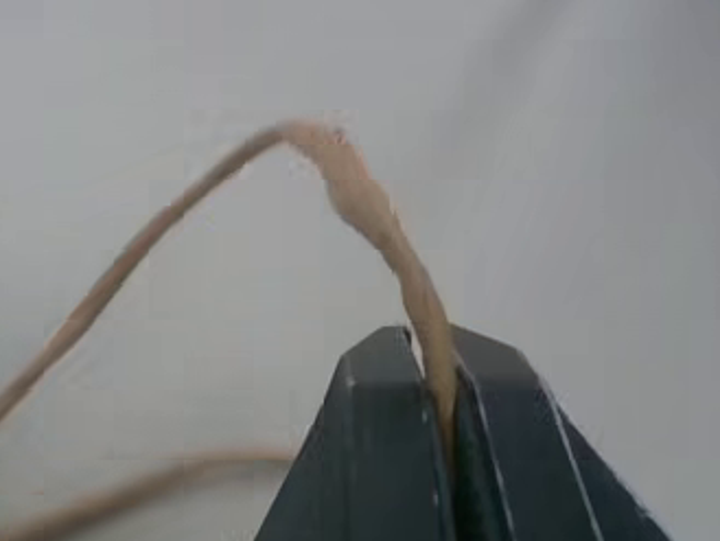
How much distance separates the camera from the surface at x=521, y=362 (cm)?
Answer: 7.8 centimetres, roughly.
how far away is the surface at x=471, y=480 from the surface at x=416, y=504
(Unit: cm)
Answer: That's roughly 0.7 centimetres.
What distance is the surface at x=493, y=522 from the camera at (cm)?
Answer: It's roughly 6.4 centimetres from the lens.
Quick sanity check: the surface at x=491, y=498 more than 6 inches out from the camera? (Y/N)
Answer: N.
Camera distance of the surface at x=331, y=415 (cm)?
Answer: About 7.3 centimetres from the camera.
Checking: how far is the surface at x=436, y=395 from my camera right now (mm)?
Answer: Looks like 75 millimetres.
